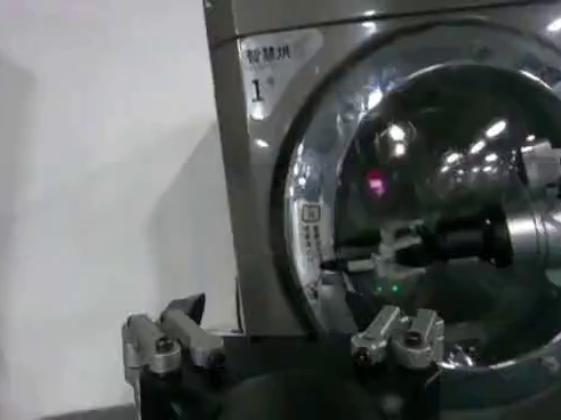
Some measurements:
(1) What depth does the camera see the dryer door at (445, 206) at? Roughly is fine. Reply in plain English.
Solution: Along the camera's viewing axis, the dryer door at (445, 206) is 62 centimetres out.
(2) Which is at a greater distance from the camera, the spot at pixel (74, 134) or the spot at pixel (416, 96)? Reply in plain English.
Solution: When the spot at pixel (74, 134) and the spot at pixel (416, 96) are compared by camera distance, the farther is the spot at pixel (74, 134).
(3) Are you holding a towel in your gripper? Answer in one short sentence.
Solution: No, there is no towel in my gripper.
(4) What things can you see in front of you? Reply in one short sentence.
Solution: I can see a grey front-loading laundry machine with a round door, a white wall and my gripper's fingers.
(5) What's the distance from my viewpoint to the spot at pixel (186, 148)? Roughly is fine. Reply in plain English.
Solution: Looking through the camera, the spot at pixel (186, 148) is about 116 centimetres away.
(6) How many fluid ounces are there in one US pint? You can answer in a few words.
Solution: 16 US fluid ounces
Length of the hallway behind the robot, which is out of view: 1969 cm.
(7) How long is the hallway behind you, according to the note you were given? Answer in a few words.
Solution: 1969 cm
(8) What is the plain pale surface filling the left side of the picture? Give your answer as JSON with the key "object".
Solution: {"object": "white wall"}
